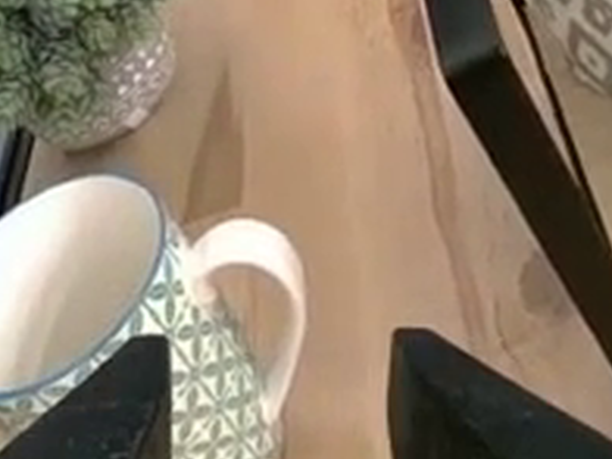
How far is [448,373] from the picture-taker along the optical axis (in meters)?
0.10

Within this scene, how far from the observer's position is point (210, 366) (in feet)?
1.00

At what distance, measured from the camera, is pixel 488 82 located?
0.18m

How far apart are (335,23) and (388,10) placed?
0.093 ft

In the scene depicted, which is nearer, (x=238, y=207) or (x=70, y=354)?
(x=70, y=354)

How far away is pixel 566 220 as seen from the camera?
201 millimetres

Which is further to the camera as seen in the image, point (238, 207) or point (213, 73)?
point (213, 73)

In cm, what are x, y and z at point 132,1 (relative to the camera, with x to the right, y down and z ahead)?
(-8.2, -10.7, 46.6)

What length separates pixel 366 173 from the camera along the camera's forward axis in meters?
0.44

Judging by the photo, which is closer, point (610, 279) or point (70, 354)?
point (610, 279)

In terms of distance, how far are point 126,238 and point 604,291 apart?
6.32 inches

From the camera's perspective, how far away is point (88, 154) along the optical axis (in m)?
0.53

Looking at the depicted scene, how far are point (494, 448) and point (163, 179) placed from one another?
16.69 inches

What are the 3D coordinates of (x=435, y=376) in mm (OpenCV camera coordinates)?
(11, 13, 95)

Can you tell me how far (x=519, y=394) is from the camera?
9.1 centimetres

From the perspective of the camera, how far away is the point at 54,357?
1.096 ft

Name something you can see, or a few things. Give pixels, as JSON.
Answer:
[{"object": "green-patterned mug", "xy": [107, 341]}]

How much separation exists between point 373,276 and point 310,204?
55 millimetres
